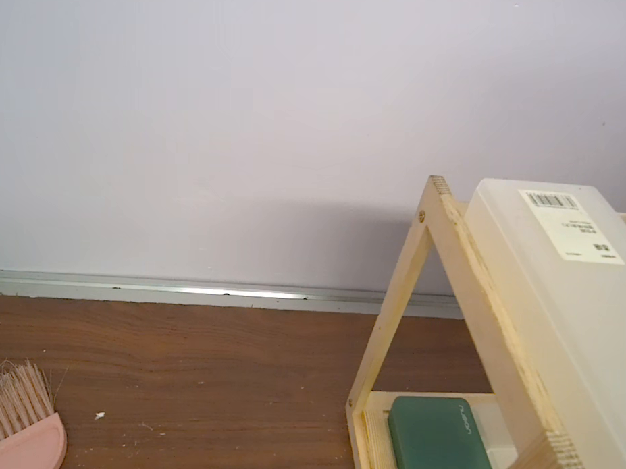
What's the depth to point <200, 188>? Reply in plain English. The depth is 46.4cm.
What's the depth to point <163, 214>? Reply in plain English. The depth is 47.7cm.
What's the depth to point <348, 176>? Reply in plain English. The depth is 47.2cm.
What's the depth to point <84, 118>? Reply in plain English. The depth is 41.3cm.
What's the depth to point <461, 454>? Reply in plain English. The depth is 35.4cm.
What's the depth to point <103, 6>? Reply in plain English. The depth is 36.8cm.
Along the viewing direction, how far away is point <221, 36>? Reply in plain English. The depth is 38.8cm.
